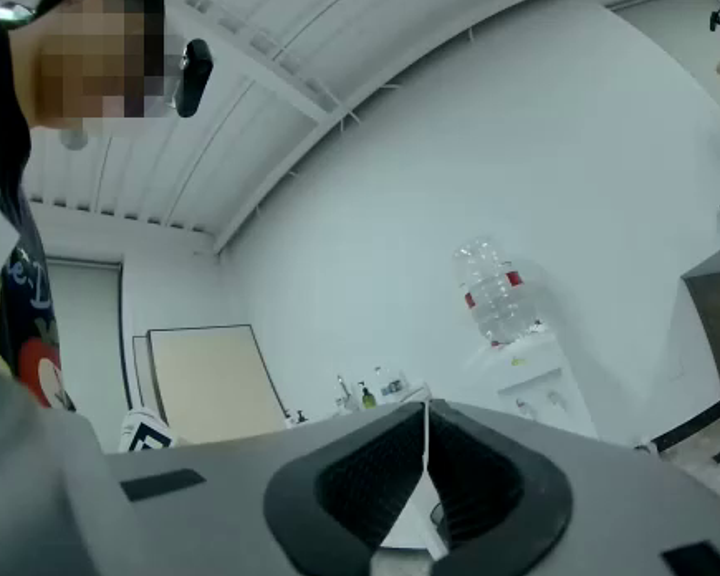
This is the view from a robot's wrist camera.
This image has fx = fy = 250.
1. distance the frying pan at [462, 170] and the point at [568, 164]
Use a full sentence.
I can't answer that: there isn't a frying pan in the photo.
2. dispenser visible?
yes
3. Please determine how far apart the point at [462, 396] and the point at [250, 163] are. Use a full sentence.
A string stretched from the point at [462, 396] to the point at [250, 163] would measure 96.8 inches.
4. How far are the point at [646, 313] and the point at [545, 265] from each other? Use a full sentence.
The estimated distance from the point at [545, 265] to the point at [646, 313] is 20.6 inches.
